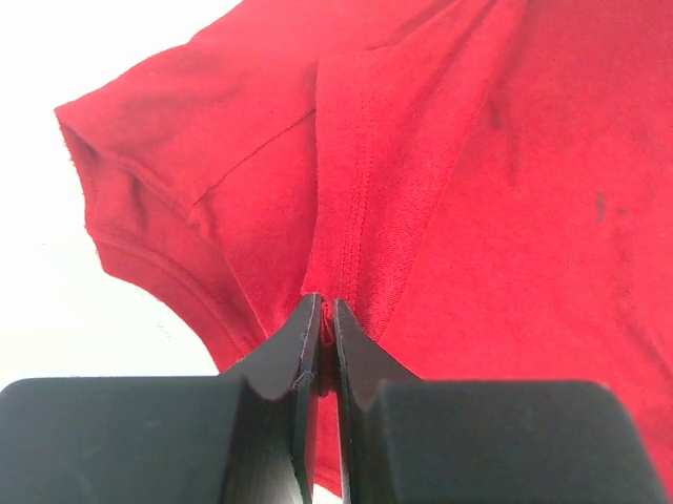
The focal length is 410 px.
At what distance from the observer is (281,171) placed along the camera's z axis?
222mm

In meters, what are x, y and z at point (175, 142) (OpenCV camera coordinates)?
(-0.082, -0.061, 0.220)

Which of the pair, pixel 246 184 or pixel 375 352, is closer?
pixel 375 352

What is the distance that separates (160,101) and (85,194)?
7.1 cm

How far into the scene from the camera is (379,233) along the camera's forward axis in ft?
0.703

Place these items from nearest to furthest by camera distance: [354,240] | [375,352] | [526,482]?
[526,482] < [375,352] < [354,240]

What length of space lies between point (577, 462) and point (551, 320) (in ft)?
0.790

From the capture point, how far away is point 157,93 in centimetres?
21.8

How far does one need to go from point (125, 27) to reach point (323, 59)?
0.112 m

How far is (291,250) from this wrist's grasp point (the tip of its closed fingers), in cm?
7.6

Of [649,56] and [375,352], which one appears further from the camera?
[649,56]

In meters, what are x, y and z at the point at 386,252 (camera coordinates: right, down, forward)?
(0.030, -0.002, 0.214)

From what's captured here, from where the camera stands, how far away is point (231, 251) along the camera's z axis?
8.71 inches

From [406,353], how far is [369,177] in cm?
10.4

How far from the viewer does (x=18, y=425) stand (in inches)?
1.24

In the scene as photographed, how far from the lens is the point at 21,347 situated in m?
0.259

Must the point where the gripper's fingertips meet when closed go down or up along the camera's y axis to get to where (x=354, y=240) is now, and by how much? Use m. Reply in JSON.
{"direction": "up", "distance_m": 0.026}

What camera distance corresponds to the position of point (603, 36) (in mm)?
216

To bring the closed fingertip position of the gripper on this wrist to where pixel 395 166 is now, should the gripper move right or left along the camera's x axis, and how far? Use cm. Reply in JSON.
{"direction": "right", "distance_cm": 3.6}

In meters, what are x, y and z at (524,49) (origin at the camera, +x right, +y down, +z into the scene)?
(0.104, -0.110, 0.217)

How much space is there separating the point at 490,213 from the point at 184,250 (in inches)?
7.06

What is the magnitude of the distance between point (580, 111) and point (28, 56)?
12.09 inches

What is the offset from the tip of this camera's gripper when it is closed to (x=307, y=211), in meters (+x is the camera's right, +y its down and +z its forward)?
(-0.010, -0.042, 0.071)

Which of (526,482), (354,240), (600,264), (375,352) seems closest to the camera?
(526,482)

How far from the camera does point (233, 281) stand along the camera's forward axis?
243 millimetres

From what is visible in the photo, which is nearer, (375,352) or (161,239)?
(375,352)

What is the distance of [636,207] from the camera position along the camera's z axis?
0.229 meters
